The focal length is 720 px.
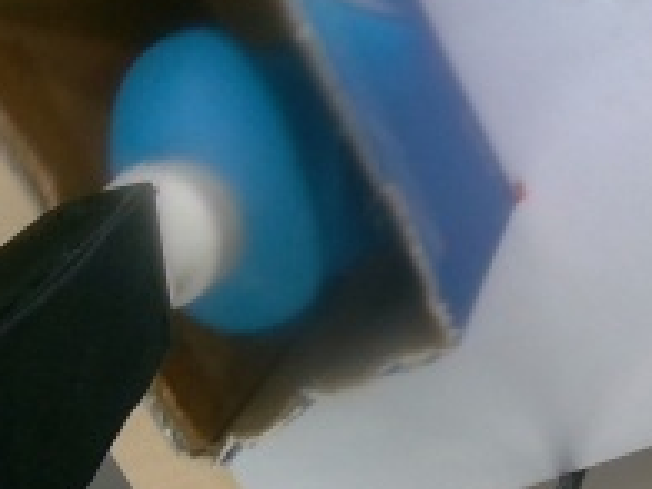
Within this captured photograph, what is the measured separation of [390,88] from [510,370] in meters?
0.194

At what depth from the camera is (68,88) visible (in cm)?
24.2

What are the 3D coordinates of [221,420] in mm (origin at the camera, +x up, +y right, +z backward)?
(-55, -32, -237)

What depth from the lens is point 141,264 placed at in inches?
3.69

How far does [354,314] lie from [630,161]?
17.0 cm

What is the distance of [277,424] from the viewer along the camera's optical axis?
0.213m

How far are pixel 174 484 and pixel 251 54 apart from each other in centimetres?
33.1

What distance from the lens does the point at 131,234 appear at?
0.091 metres

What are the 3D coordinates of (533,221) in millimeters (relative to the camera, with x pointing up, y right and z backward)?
(11, 99, -334)

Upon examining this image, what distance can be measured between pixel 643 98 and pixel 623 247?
0.070 m

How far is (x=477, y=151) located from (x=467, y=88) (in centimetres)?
4.3

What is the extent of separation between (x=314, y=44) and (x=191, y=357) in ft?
0.374

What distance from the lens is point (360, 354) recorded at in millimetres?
204

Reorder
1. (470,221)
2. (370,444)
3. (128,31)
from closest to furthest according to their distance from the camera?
(470,221) → (128,31) → (370,444)

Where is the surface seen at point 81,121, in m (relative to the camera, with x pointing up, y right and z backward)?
(0.040, -0.077, -0.241)

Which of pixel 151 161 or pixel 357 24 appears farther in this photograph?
pixel 357 24

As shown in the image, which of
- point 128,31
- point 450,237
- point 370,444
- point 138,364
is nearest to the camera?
point 138,364

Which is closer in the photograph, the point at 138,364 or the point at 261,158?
the point at 138,364

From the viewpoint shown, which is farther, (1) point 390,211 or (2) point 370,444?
(2) point 370,444

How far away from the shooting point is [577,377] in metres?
0.350

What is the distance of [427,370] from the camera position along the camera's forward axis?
0.374 m

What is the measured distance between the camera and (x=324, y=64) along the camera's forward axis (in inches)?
6.91

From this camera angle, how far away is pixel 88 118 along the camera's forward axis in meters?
0.245
